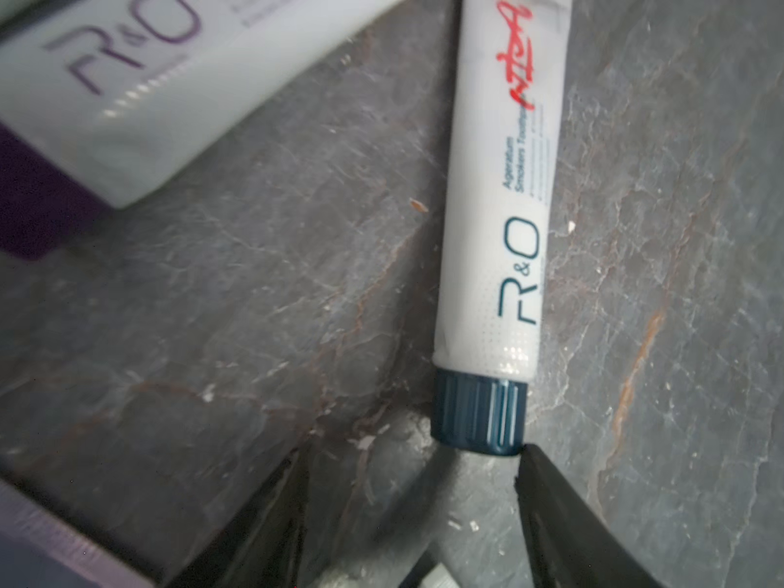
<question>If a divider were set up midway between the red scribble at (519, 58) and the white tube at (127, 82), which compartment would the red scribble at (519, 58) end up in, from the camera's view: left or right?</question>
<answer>Right.</answer>
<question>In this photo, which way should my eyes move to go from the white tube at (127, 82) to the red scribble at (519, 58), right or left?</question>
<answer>Right.</answer>
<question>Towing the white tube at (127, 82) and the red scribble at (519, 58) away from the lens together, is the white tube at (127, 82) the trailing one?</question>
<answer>Yes.</answer>
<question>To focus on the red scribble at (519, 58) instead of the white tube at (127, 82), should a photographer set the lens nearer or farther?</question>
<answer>Farther.</answer>
